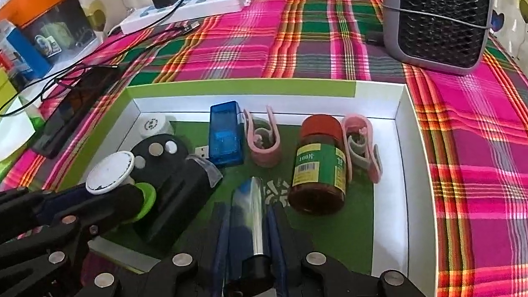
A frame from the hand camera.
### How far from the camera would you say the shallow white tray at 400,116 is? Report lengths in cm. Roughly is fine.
16 cm

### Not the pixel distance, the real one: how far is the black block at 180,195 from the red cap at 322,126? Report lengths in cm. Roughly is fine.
9 cm

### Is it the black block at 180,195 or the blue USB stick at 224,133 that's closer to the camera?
the black block

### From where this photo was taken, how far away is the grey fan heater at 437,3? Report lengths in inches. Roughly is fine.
6 in

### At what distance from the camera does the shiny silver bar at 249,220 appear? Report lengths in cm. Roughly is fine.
11 cm

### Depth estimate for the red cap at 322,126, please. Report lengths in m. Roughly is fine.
0.15 m

